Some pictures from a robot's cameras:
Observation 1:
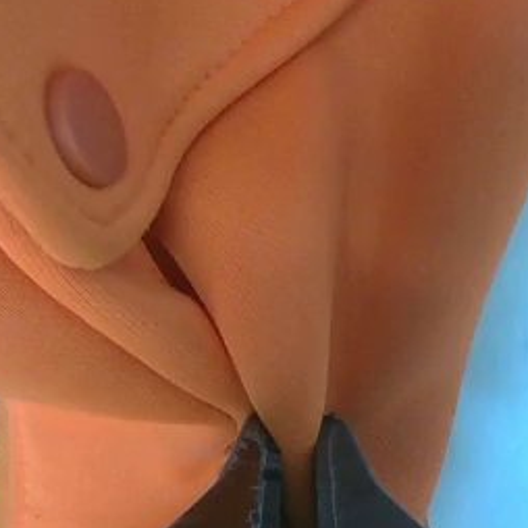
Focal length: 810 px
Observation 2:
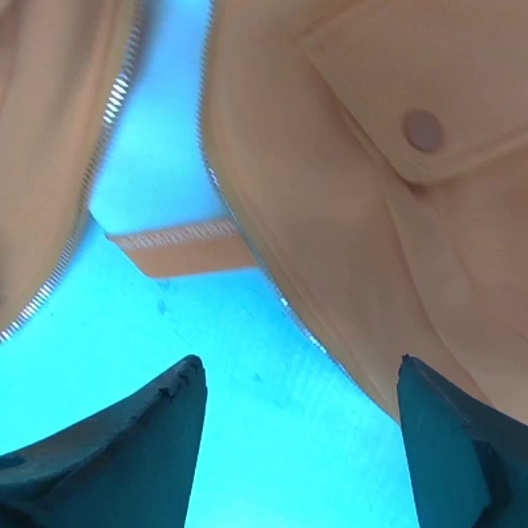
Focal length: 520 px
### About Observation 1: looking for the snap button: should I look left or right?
left

